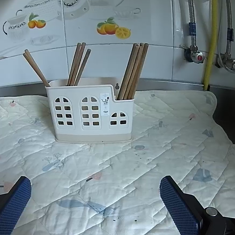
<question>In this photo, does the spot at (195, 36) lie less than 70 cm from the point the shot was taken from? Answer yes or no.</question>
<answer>Yes.</answer>
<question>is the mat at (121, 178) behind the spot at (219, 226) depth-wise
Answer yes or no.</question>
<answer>Yes.</answer>
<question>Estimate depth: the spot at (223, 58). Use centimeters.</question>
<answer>Approximately 43.6 cm.</answer>
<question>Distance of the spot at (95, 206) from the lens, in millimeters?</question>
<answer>Approximately 235 mm.</answer>
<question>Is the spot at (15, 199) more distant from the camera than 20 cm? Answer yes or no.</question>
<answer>No.</answer>
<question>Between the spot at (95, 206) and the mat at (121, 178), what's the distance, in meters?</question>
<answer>Approximately 0.076 m.</answer>
